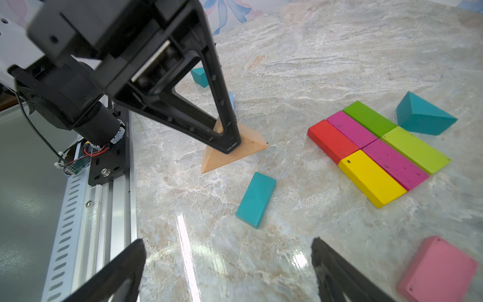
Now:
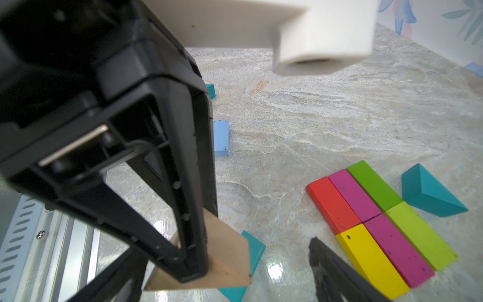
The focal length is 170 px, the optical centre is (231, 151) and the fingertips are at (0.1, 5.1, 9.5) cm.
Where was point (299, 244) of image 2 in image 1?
[306, 177]
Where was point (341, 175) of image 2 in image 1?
[338, 115]
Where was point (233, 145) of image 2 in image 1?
[239, 112]
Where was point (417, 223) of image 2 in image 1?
[412, 141]
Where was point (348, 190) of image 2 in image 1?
[345, 126]
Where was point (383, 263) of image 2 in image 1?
[381, 175]
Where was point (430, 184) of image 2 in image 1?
[420, 105]
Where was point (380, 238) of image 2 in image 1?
[377, 157]
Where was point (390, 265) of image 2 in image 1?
[388, 176]
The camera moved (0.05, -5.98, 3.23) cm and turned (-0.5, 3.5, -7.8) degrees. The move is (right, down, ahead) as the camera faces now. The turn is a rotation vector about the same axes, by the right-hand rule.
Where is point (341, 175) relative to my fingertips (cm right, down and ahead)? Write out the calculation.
Match in image 1: (338, 115)
Lens distortion: small, but non-square pixels can throw off triangulation
Estimated depth ≈ 22.7 cm
Right of the camera ≈ 14.9 cm
Down from the camera ≈ 3.0 cm
From the fingertips = (right, down, depth) - fingertips = (14.9, 3.0, 22.7) - (0.1, 5.1, 9.5) = (14.8, -2.1, 13.2) cm
Would the fingertips close on that exact spot? no
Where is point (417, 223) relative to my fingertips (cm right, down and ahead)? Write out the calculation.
Match in image 1: (412, 141)
Lens distortion: small, but non-square pixels can throw off triangulation
Estimated depth ≈ 19.0 cm
Right of the camera ≈ 21.1 cm
Down from the camera ≈ 7.6 cm
From the fingertips = (right, down, depth) - fingertips = (21.1, 7.6, 19.0) - (0.1, 5.1, 9.5) = (21.0, 2.5, 9.5) cm
Would the fingertips close on that exact spot? no
